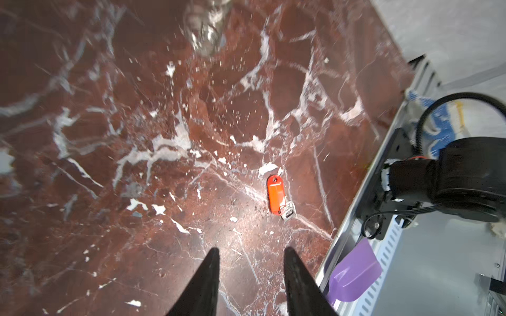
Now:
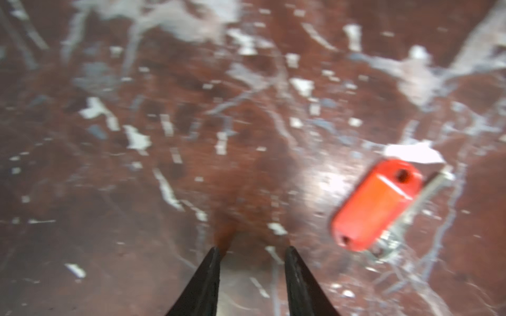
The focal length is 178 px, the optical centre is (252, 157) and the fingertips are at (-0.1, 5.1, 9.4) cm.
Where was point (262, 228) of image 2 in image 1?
[227, 222]
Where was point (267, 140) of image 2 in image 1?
[216, 185]
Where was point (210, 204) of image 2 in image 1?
[202, 223]
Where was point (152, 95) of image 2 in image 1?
[162, 187]
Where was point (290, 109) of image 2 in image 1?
[221, 170]
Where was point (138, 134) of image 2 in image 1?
[159, 206]
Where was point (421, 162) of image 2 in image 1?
[272, 169]
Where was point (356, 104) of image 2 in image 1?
[242, 159]
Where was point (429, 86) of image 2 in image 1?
[262, 146]
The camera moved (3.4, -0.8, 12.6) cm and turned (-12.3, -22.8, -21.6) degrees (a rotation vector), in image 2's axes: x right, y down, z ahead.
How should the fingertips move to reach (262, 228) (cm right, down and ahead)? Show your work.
Same point in image 1: (227, 222)
Lens distortion: small
With the camera's turn undone = (227, 222) rotated by (12.3, 22.8, 21.6) degrees = (283, 182)
Shift in y = 182 − 228 = -46 px
Pixels from centre = 182 − 157 = 25 px
Depth = (focal length × move down − pixels from centre × move ahead) / shift = (178 × (-0.8) − 25 × 12.6) / (-46) = (-142.4 − 315) / (-46) = -457.4 / (-46) = 9.9 cm
Right of the camera ≈ 0.6 cm
Down from the camera ≈ 3.7 cm
Offset = (right, down, depth) − fingertips = (0.6, 3.7, 9.9) − (-0.1, 5.1, 9.4) = (0.7, -1.4, 0.5) cm
Would closing now pinch that exact spot? maybe
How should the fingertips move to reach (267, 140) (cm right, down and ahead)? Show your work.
Same point in image 1: (216, 185)
Lens distortion: small
With the camera's turn undone = (216, 185) rotated by (12.3, 22.8, 21.6) degrees = (286, 145)
Shift in x = 286 − 267 = 19 px
Pixels from centre = 286 − 252 = 34 px
Depth = (focal length × move right − pixels from centre × move ahead) / shift = (178 × 3.4 − 34 × 12.6) / 19 = (605.2 − 428.4) / 19 = 176.8 / 19 = 9.3 cm
Right of the camera = (x − centre x) × depth / focal length = (267 − 252) × 9.3 / 178 = 0.8 cm
Down from the camera = (y − centre y) × depth / focal length = (140 − 157) × 9.3 / 178 = -0.9 cm
Offset = (right, down, depth) − fingertips = (0.8, -0.9, 9.3) − (-0.1, 5.1, 9.4) = (0.9, -6.0, -0.1) cm
Would closing now pinch that exact spot? no
